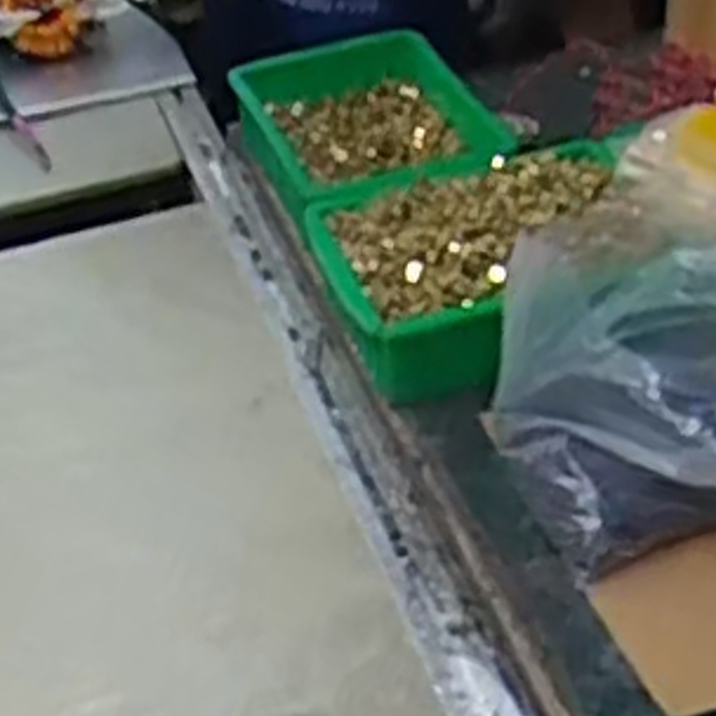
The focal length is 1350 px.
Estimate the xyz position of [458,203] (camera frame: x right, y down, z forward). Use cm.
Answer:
(7.3, -11.2, 100.4)

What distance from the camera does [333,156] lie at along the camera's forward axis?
1.226 m

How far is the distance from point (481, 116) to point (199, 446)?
400 mm

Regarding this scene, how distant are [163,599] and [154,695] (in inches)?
3.14

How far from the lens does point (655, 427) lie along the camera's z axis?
0.786 metres

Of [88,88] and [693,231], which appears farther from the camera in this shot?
[88,88]

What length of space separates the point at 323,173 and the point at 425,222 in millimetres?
259

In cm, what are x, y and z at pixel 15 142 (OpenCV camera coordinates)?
(-33.5, -21.0, 132.4)

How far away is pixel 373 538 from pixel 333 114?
0.523 metres

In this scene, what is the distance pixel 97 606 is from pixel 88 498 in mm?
104

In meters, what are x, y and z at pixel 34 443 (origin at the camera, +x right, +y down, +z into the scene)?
(-0.238, 0.063, 0.978)

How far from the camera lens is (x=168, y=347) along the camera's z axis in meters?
1.065

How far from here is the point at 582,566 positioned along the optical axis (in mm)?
799

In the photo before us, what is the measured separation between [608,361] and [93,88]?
810mm

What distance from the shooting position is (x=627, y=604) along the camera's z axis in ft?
2.525

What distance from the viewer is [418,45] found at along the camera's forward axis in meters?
1.278

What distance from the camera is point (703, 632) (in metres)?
0.758

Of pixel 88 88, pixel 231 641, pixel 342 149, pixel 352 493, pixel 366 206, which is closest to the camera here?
pixel 231 641

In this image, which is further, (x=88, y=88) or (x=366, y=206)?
(x=88, y=88)

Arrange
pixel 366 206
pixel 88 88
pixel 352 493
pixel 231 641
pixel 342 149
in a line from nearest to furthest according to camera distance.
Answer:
1. pixel 231 641
2. pixel 352 493
3. pixel 366 206
4. pixel 342 149
5. pixel 88 88

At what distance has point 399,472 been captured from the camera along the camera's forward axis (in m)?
0.922

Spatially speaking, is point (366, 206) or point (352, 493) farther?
point (366, 206)

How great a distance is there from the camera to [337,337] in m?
1.054
